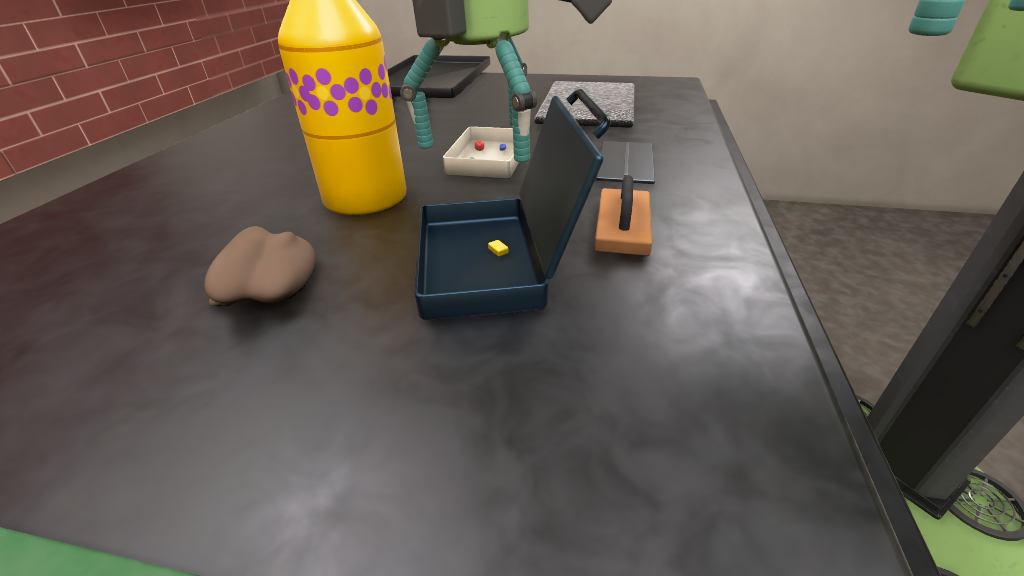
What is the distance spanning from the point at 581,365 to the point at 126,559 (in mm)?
309

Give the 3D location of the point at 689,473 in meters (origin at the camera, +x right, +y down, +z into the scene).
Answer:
(0.114, 0.119, 0.310)

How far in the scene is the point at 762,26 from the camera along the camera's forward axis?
6.350 ft

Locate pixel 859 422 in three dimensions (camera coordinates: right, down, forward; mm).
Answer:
(279, 108, 386)

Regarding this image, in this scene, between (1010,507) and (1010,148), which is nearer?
(1010,507)

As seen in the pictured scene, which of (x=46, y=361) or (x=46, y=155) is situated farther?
(x=46, y=155)

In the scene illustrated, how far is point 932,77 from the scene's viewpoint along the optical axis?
191.9cm

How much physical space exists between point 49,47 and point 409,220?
4.325ft

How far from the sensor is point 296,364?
0.40 metres

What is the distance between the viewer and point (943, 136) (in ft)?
6.66

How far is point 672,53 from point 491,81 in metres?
1.26

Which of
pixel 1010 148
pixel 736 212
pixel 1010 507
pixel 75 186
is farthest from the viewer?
pixel 1010 148

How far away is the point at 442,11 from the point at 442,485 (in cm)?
32.0

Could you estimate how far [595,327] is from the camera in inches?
16.78

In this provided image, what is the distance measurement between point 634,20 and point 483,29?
6.462 ft

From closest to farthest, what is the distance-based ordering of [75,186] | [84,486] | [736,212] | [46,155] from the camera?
1. [84,486]
2. [736,212]
3. [46,155]
4. [75,186]

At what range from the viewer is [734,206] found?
1.990 ft

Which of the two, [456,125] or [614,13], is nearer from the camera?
[456,125]

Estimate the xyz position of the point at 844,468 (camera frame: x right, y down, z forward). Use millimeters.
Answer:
(214, 116, 310)

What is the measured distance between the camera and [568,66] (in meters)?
2.17

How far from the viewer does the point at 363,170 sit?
0.57m

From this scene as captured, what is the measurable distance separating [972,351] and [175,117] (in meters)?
2.50

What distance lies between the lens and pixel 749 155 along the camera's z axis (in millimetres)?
2233
